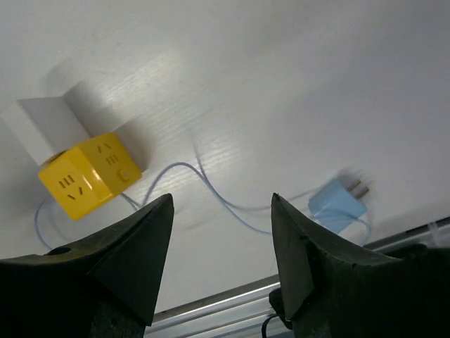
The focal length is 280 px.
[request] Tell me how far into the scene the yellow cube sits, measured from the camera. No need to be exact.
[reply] ~246 mm
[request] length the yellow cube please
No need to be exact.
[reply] ~81 mm
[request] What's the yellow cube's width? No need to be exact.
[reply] ~56 mm
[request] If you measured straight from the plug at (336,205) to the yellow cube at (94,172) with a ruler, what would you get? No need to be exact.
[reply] ~232 mm
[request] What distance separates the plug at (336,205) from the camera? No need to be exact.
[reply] ~275 mm
